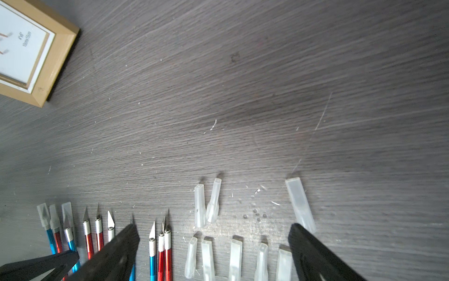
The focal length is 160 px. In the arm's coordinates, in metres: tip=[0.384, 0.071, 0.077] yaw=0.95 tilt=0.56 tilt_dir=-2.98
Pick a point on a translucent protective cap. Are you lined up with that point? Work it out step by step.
Translucent protective cap: pixel (190, 261)
Spot straight below the gripper: (245, 192)
Offset right in the image ~ -0.060 m
Offset up in the image ~ -0.085 m
Image right, in the arm's axes = (cos(yaw), sin(yaw)) = (cos(0.95), sin(0.95)) = (0.582, 0.813)
Image up, in the arm's axes = (-sin(yaw), cos(yaw)) = (-0.813, 0.582)
Move = offset right * image right + offset up * image up = -0.060 * (0.582, 0.813) + (-0.085) * (-0.813, 0.582) = (0.034, -0.098) m
Target = tip + move = (0.384, 0.071) + (0.034, -0.098) = (0.418, -0.027) m
Length of the move = sqrt(0.034**2 + (-0.098)**2) = 0.104 m
Lined up (within 0.02 m)? 0.104 >= 0.02, so no
